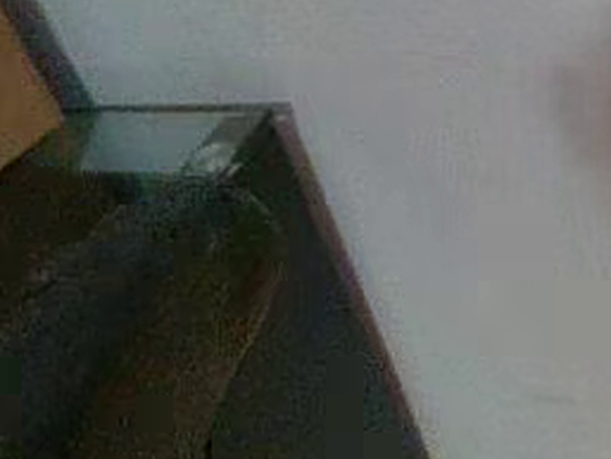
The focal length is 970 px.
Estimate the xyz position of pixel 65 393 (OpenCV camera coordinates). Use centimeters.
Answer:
(-1.5, 1.1, 6.8)

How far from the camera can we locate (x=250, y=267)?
9.6 centimetres

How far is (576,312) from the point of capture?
26.43 inches

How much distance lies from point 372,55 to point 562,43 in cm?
12.2

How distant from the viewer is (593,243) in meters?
0.616

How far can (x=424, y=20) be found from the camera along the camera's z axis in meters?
0.549

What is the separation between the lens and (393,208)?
67.7 centimetres

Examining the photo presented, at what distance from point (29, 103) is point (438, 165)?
26.2 centimetres

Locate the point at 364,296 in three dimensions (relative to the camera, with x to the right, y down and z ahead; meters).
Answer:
(0.047, 0.052, 0.758)

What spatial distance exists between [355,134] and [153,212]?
555 millimetres

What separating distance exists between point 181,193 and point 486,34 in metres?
0.468

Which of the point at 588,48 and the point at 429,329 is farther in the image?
the point at 429,329

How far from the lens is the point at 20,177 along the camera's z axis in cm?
64.4

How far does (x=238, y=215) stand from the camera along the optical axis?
0.094m

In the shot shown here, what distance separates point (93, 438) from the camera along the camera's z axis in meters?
0.069

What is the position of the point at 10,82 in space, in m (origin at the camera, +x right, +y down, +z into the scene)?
(-0.179, -0.091, 0.635)

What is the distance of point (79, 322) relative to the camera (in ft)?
0.244

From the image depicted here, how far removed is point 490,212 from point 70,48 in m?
0.308
